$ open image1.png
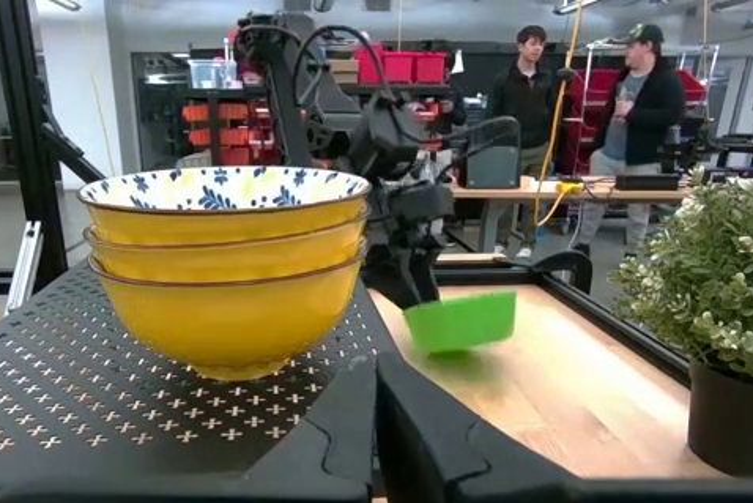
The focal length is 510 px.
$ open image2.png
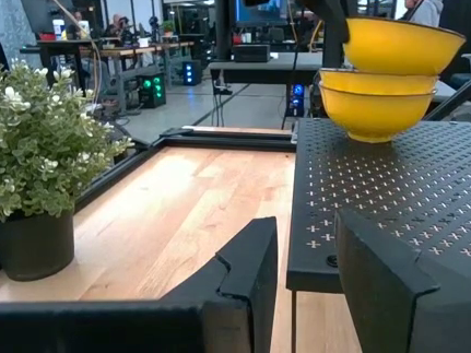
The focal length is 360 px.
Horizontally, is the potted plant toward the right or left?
left
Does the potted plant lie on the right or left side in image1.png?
right
